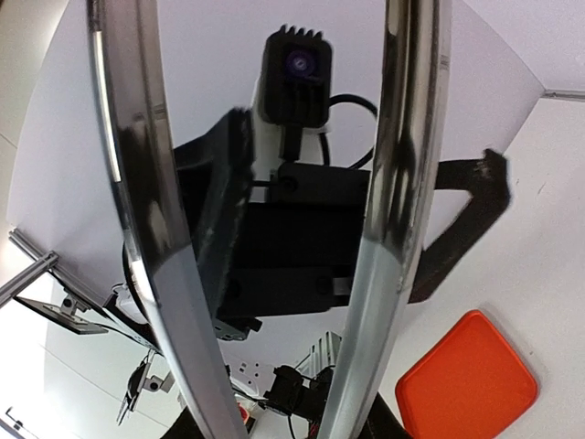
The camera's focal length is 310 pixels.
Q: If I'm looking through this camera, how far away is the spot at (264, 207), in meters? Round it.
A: around 0.14 meters
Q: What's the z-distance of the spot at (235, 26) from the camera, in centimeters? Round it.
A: around 49 centimeters
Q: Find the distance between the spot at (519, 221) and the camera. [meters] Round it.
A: around 0.40 meters
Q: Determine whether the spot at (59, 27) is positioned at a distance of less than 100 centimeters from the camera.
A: yes
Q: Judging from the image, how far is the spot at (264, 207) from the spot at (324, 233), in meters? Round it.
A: around 0.03 meters
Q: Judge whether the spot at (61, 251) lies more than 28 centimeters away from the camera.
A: yes
